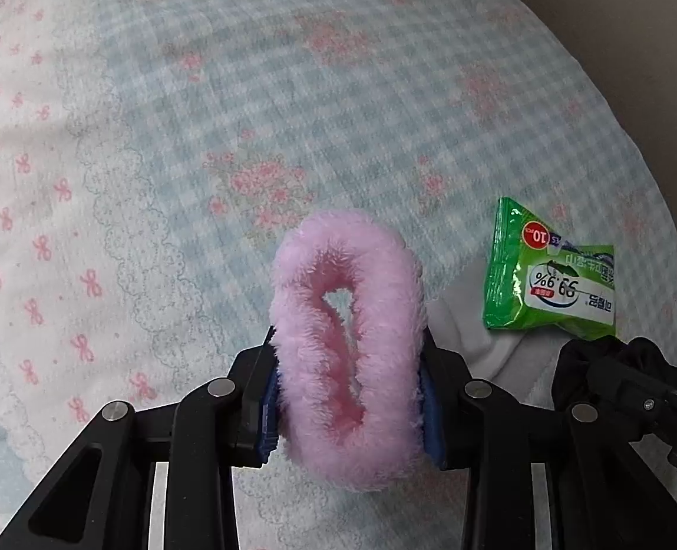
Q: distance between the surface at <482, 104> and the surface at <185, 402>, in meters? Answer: 0.243 m.
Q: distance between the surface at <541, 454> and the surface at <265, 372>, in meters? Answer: 0.068 m.
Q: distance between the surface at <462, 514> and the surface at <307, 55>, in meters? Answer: 0.308 m.
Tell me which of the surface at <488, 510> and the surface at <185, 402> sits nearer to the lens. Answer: The surface at <488, 510>.
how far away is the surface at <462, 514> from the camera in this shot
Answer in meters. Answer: 0.183 m.
